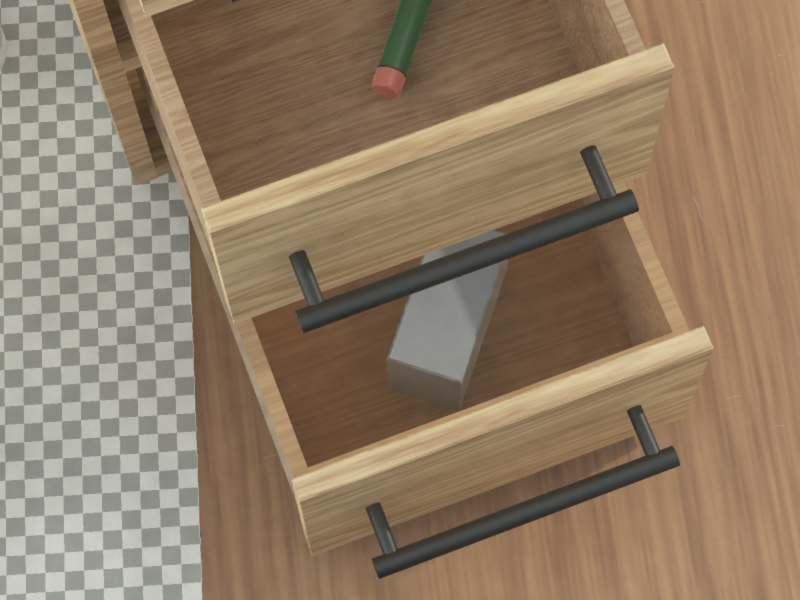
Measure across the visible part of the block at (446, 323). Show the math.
Real size ≈ 4.4 cm
Endpoints: (404, 309), (483, 336)
Size in the image = √((483 − 404)² + (336 − 309)²) = 83 px
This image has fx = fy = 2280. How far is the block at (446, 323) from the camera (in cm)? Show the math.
Distance from the camera = focal length × real size ÷ size in the image = 2280 × 4.4 ÷ 83 = 120.9 cm
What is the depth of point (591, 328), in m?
1.222
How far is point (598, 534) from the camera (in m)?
1.206
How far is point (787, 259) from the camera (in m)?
1.252
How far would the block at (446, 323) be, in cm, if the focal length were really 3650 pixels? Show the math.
Distance from the camera = focal length × real size ÷ size in the image = 3650 × 4.4 ÷ 83 = 193.5 cm
